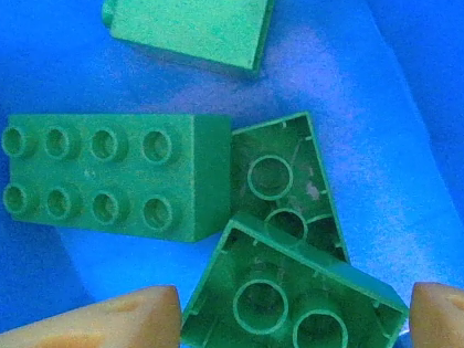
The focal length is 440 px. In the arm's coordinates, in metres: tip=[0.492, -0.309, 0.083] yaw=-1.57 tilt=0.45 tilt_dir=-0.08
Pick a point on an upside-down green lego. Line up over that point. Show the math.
Upside-down green lego: pixel (298, 317)
Spot straight below the gripper: (291, 290)
Offset right in the image ≈ 0.002 m
Offset up in the image ≈ -0.005 m
Image right, in the arm's axes = (cos(yaw), sin(yaw)) = (cos(-1.57), sin(-1.57)) = (0.001, -1.000)
Image up, in the arm's axes = (-sin(yaw), cos(yaw)) = (1.000, 0.001)
Move = offset right × image right + offset up × image up = 0.002 × (0.001, -1.000) + (-0.005) × (1.000, 0.001) = (-0.005, -0.002) m
New position = tip + move = (0.492, -0.309) + (-0.005, -0.002) = (0.487, -0.311) m
Length of the move = √((-0.005)² + (-0.002)²) = 0.005 m
Lined up already (within 0.02 m)? 0.005 < 0.02, so yes
